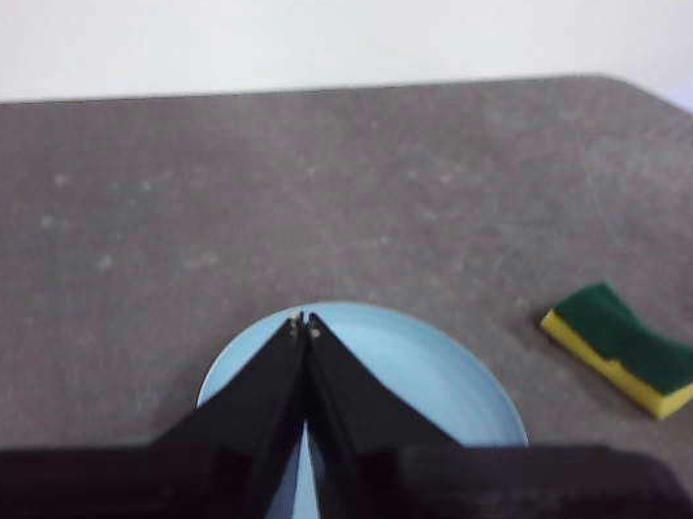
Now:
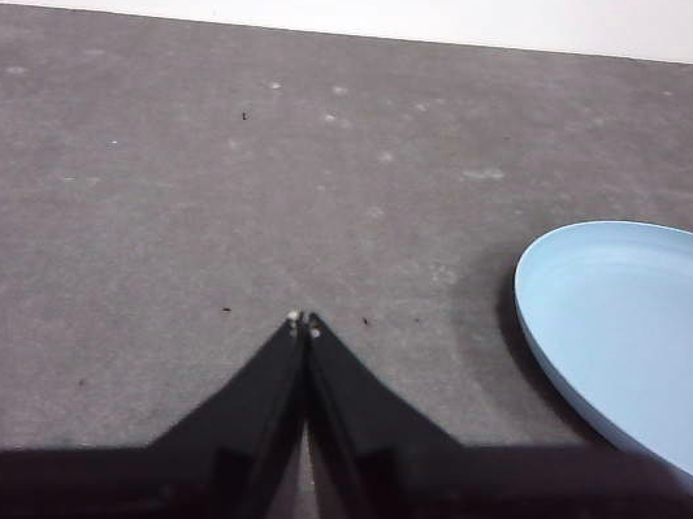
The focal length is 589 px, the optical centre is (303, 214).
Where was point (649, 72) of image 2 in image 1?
[362, 101]
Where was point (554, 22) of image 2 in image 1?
[275, 65]
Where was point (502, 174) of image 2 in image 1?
[217, 258]
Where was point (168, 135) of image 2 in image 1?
out of view
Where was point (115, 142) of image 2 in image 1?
out of view
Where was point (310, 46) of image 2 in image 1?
[33, 122]
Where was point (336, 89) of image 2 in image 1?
[57, 178]
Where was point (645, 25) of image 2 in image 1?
[354, 58]
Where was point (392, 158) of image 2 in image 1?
[110, 261]
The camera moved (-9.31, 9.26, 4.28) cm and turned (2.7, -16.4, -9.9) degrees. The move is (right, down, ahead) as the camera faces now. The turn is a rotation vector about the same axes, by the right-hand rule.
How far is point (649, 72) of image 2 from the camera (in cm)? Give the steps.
Same point in image 1: (362, 101)
Lens distortion: small
Corrected for the turn = (362, 101) rotated by (-2.7, 16.4, 9.9) degrees = (559, 150)
Parallax in x = 559 − 649 = -90 px
Pixels from centre = 559 − 303 = 256 px
Depth = (focal length × move right − pixels from centre × move ahead) / parallax = (589 × (-9.31) − 256 × 4.28) / (-90) = (-5483.59 − 1095.68) / (-90) = -6579.27 / (-90) = 73.1 cm
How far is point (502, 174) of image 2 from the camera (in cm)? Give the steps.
Same point in image 1: (217, 258)
Lens distortion: small
Corrected for the turn = (217, 258) rotated by (-2.7, 16.4, 9.9) degrees = (377, 285)
Parallax in x = 377 − 502 = -125 px
Pixels from centre = 377 − 303 = 74 px
Depth = (focal length × move right − pixels from centre × move ahead) / parallax = (589 × (-9.31) − 74 × 4.28) / (-125) = (-5483.59 − 316.72) / (-125) = -5800.31 / (-125) = 46.4 cm
